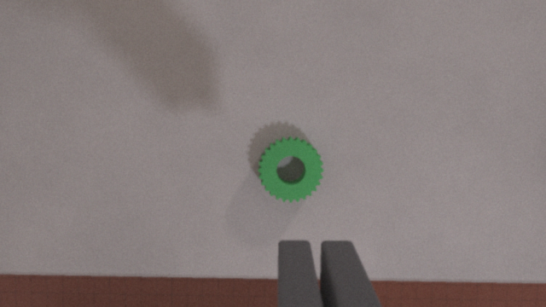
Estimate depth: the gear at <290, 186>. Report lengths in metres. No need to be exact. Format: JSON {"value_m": 0.19}
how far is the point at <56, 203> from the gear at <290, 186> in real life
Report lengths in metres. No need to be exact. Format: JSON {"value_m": 0.10}
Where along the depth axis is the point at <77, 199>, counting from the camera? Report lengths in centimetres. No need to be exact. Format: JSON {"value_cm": 20}
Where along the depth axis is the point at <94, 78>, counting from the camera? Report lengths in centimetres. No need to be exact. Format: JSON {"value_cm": 19}
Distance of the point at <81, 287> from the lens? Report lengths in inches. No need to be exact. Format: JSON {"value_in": 34}
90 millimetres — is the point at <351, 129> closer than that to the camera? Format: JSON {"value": false}
